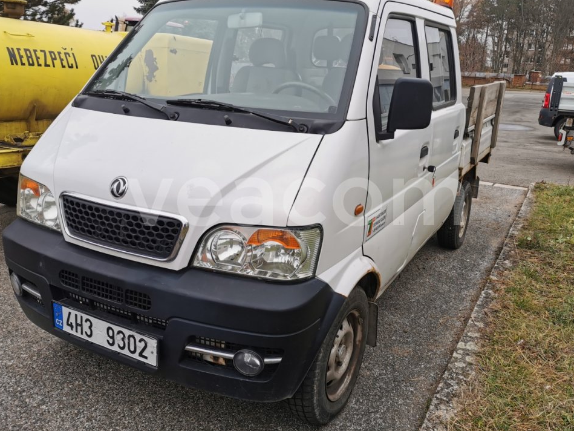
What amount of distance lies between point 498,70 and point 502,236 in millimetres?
47562

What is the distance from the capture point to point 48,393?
2718mm

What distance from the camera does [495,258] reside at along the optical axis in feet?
16.7

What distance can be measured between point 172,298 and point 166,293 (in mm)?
31

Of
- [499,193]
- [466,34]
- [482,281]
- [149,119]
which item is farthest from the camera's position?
[466,34]

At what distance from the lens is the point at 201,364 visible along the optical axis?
215 cm

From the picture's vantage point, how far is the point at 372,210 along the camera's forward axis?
2638 millimetres

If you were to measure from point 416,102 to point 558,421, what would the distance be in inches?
70.3

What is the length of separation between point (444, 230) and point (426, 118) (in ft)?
8.55

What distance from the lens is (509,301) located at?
12.7 ft

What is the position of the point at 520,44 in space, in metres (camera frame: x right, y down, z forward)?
(21.88, -16.02, 46.11)

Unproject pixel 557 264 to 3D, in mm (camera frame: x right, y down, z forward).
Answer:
(2508, 456, 4614)

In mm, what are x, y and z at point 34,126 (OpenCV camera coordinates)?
(-2559, -905, 5103)

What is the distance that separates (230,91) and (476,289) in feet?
9.34

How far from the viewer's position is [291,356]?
6.82 feet

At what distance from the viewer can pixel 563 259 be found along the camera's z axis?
4.72 m

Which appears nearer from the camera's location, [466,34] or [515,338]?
[515,338]

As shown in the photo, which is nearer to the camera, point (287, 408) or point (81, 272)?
point (81, 272)

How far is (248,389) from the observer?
2.11 meters

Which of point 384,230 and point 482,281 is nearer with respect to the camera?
point 384,230

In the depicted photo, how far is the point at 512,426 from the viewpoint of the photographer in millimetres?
2520

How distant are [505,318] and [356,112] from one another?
2126 mm

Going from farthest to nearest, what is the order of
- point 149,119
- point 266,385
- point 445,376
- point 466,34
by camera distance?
point 466,34 > point 445,376 > point 149,119 > point 266,385
